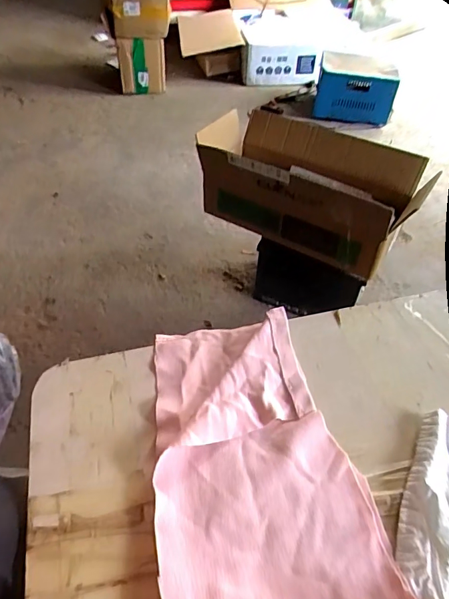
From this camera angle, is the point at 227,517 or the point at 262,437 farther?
the point at 262,437

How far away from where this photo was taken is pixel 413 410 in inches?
14.02

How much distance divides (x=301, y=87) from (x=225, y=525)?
167.9cm

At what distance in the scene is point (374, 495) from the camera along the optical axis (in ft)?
1.018

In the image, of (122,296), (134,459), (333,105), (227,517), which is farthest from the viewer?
(333,105)

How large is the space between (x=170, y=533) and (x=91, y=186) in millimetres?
1205

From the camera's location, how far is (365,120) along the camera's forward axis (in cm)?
144.9

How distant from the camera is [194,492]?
12.08 inches

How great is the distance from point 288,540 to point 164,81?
1.758 meters

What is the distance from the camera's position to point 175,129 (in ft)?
4.766

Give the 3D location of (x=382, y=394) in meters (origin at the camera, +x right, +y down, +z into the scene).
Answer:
(0.132, 0.080, 0.366)

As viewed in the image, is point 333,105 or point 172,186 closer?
point 172,186

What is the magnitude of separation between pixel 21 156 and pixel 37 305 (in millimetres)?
640

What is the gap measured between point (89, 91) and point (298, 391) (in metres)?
1.811

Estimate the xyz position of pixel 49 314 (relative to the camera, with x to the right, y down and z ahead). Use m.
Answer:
(-0.397, 0.035, 0.994)

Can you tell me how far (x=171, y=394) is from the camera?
0.359m

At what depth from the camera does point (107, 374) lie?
37.9 cm

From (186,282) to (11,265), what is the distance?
0.442 meters

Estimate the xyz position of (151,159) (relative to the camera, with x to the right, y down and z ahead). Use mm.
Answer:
(-227, -433, 1351)

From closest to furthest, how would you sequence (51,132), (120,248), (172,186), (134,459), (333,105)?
1. (134,459)
2. (120,248)
3. (172,186)
4. (333,105)
5. (51,132)

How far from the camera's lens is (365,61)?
1329mm

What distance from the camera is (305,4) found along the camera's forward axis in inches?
67.60
